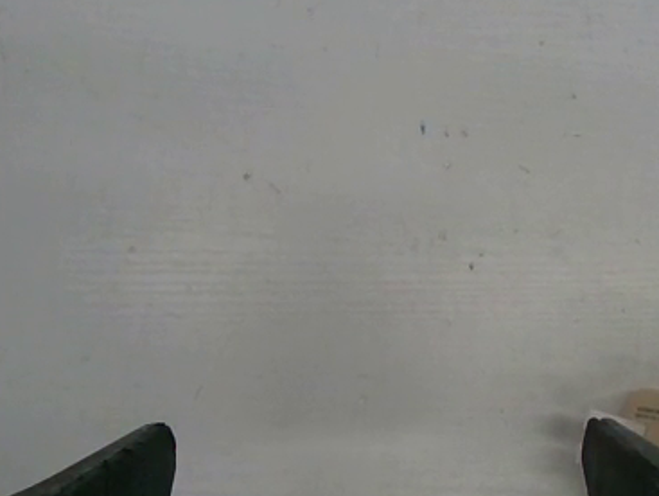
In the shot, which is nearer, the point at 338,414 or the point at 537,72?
the point at 338,414

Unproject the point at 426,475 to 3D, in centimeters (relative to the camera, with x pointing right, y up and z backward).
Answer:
(4.0, -9.4, -28.2)

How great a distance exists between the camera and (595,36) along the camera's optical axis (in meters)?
0.311

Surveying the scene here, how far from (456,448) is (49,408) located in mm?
166

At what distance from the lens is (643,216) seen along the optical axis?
0.298 meters

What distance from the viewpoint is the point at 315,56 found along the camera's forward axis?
1.023 ft

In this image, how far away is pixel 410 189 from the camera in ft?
0.989

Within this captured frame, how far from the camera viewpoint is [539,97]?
1.007 ft

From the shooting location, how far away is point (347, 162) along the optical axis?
304 millimetres

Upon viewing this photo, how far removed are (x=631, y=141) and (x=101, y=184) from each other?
0.749 ft

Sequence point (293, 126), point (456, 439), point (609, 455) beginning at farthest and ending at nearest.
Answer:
1. point (293, 126)
2. point (456, 439)
3. point (609, 455)

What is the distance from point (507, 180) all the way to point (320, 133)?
0.083m

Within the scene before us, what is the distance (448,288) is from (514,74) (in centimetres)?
10.0

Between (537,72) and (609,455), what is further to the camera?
(537,72)

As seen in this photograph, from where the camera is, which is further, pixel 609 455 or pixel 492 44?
pixel 492 44

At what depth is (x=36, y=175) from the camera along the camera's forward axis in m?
0.306

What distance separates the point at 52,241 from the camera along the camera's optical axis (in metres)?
0.301

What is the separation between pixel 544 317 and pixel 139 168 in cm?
18.2

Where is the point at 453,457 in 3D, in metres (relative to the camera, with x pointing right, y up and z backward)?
(0.052, -0.087, -0.283)

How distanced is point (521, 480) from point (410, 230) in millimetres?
116

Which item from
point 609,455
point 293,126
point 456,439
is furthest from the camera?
point 293,126

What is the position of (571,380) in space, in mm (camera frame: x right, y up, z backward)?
(104, -56, -287)

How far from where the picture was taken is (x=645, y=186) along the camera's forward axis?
11.81 inches
